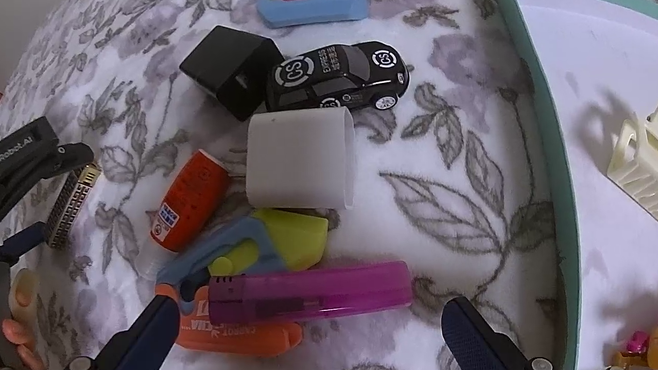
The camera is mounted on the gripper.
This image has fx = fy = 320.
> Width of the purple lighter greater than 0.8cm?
Yes.
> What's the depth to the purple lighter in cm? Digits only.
11.7
